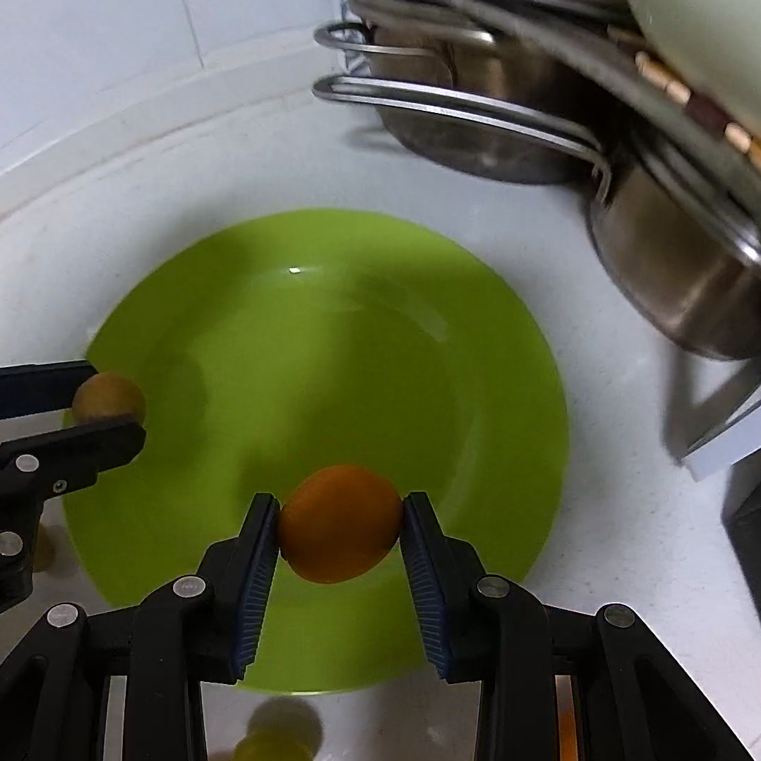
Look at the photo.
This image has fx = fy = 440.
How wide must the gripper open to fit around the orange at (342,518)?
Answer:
3.0 cm
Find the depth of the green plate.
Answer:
20.1 cm
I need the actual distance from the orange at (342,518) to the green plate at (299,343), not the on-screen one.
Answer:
11.0 cm
